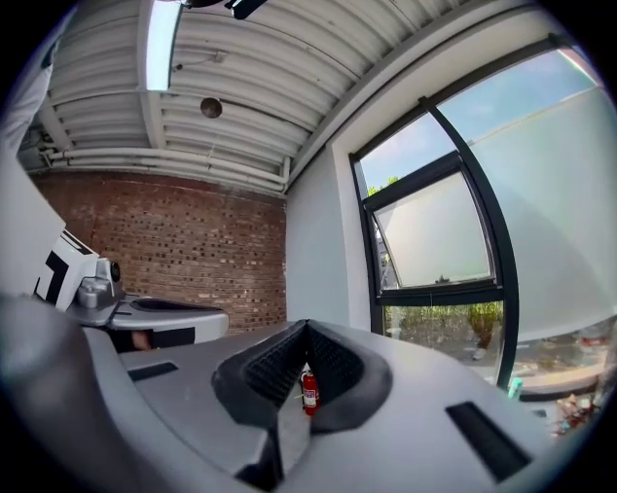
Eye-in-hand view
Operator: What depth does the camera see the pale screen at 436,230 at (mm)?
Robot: Its depth is about 925mm.
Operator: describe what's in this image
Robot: A fisheye view past grey and black robot hardware shows a red fire extinguisher, a brick wall, a white corrugated ceiling and large black-framed windows.
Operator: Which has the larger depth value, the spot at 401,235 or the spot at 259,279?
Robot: the spot at 259,279
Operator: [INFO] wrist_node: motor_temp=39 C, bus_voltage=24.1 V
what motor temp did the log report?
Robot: 39 C
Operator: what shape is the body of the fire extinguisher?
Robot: Roughly a cylinder
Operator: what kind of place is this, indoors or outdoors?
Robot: Indoors, in an industrial-style room
